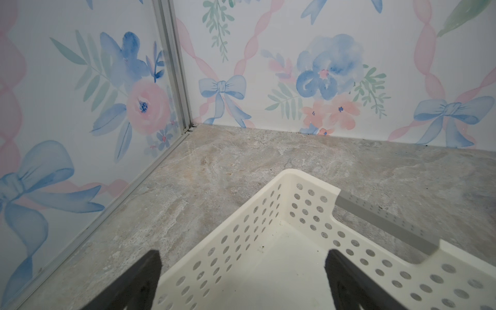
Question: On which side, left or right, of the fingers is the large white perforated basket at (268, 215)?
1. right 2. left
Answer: 1

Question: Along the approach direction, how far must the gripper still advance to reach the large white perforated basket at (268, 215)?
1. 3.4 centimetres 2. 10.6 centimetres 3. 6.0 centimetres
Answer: 2

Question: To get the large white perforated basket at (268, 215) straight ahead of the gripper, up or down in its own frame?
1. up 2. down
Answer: 2

